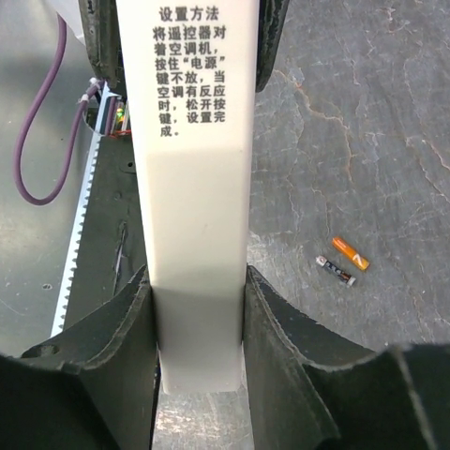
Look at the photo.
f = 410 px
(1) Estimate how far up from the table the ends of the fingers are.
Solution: 0.28 metres
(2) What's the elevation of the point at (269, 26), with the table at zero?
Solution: 0.35 metres
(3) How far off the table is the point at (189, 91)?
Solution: 0.35 metres
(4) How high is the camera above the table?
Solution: 0.43 metres
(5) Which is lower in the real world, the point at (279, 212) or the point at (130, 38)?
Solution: the point at (279, 212)
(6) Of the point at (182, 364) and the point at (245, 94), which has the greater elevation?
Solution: the point at (245, 94)
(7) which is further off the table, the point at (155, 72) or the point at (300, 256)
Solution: the point at (155, 72)
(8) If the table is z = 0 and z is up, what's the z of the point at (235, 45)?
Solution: 0.36 metres
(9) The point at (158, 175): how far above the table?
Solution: 0.34 metres
